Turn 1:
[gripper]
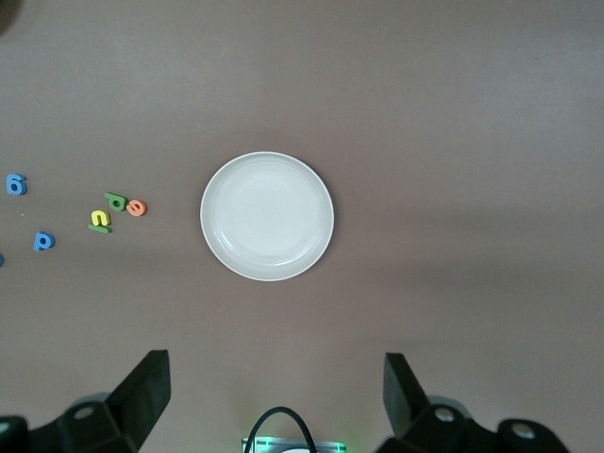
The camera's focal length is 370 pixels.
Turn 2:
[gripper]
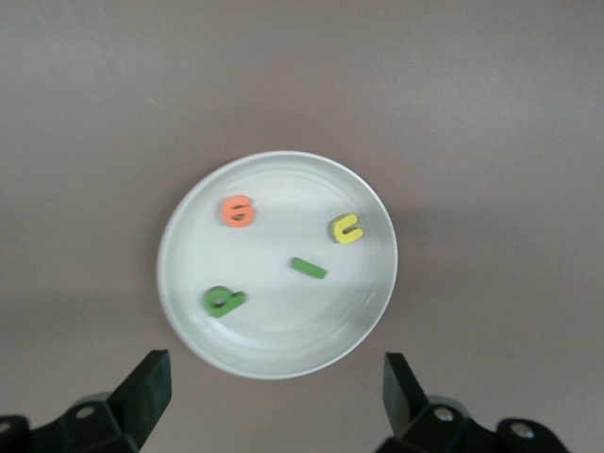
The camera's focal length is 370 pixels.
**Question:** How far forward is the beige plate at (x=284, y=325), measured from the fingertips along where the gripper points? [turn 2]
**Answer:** about 169 millimeters

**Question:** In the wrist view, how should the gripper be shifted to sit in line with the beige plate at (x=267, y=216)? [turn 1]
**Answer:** 42 millimeters to the left, 31 millimeters up

